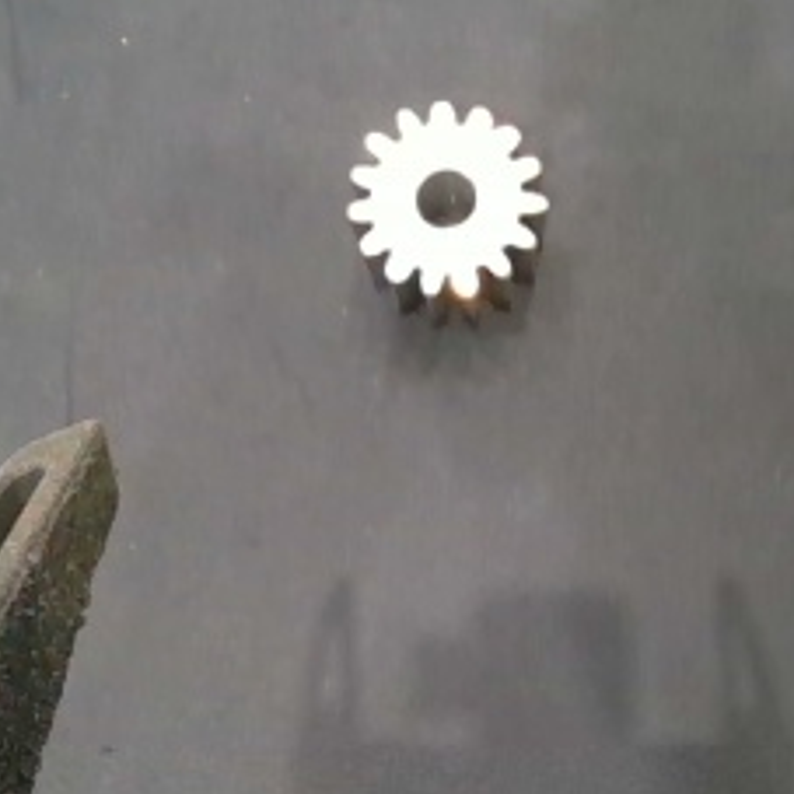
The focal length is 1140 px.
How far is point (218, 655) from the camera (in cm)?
31.3
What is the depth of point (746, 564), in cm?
30.7
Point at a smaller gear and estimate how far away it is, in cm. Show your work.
Position in the image: (445, 215)
Edges: (358, 186), (537, 235)
Span in pixels = sqrt((537 - 358)^2 + (235 - 186)^2) = 186 px
Real span: about 4.7 cm
Depth = focal length * real span / span in pixels = 1140 * 4.7 / 186 = 28.8 cm
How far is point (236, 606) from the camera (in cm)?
31.4
